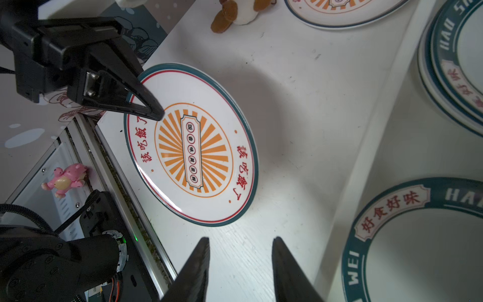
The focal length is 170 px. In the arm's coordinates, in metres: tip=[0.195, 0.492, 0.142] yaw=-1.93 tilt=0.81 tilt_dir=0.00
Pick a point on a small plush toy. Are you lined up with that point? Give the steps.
Small plush toy: pixel (68, 179)
Going straight down, the gripper lands at: (274, 220)
Error right in the image ≈ -0.370 m
Error up in the image ≈ 0.059 m
Image right, in the arm's axes = (cos(yaw), sin(yaw)) = (cos(-1.93), sin(-1.93)) = (-0.352, -0.936)
Image up, in the arm's axes = (-sin(yaw), cos(yaw)) = (0.936, -0.352)
Move = error right · image right + error up · image up = -0.370 · (-0.352, -0.936) + 0.059 · (0.936, -0.352) = (0.185, 0.326) m
New position = tip + move = (0.195, 0.492) + (0.185, 0.326) = (0.380, 0.818) m
Length of the move = √(0.185² + 0.326²) = 0.375 m
Lined up (within 0.02 m)? 0.375 ≥ 0.02, so no
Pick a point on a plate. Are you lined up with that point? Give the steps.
Plate: pixel (193, 152)
Going straight down, the gripper lands at: (274, 220)
Error right in the image ≈ -0.079 m
Error up in the image ≈ 0.073 m
Image right, in the arm's axes = (cos(yaw), sin(yaw)) = (cos(-1.93), sin(-1.93)) = (-0.352, -0.936)
Image up, in the arm's axes = (-sin(yaw), cos(yaw)) = (0.936, -0.352)
Move = error right · image right + error up · image up = -0.079 · (-0.352, -0.936) + 0.073 · (0.936, -0.352) = (0.096, 0.048) m
New position = tip + move = (0.195, 0.492) + (0.096, 0.048) = (0.291, 0.540) m
Length of the move = √(0.096² + 0.048²) = 0.107 m
Lined up (within 0.02 m)? 0.107 ≥ 0.02, so no
